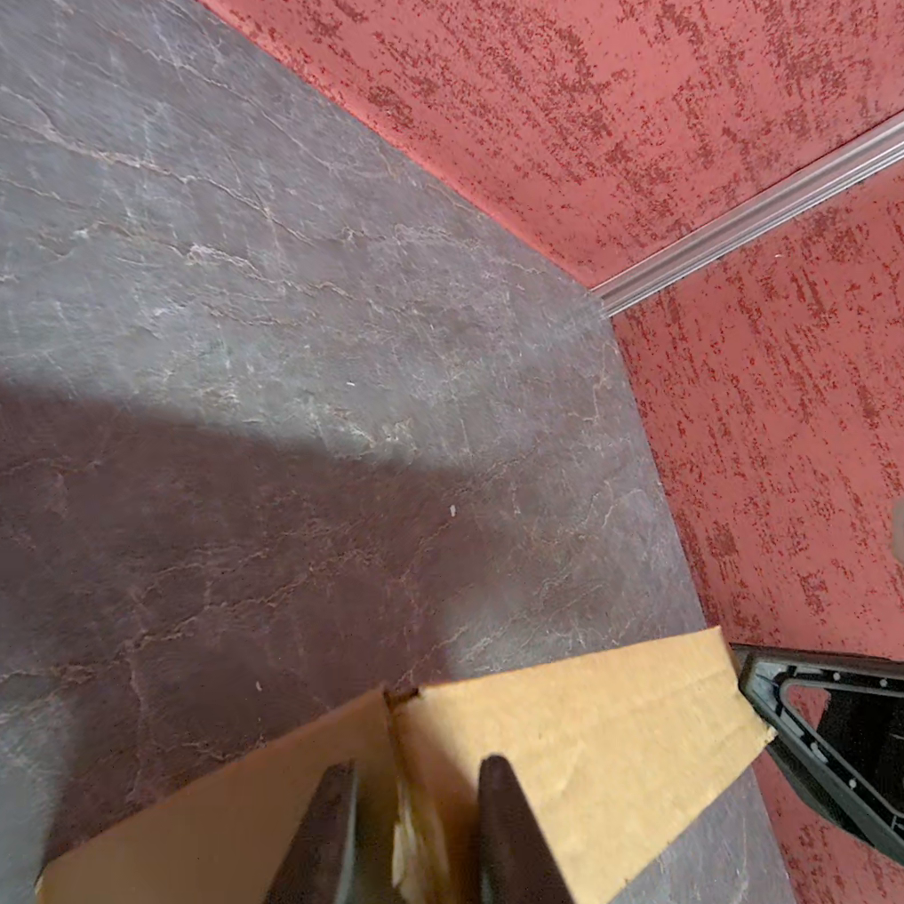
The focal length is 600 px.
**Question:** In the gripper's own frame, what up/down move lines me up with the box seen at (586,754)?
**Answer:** 0.9 inches down

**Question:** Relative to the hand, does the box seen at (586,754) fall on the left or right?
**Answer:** right

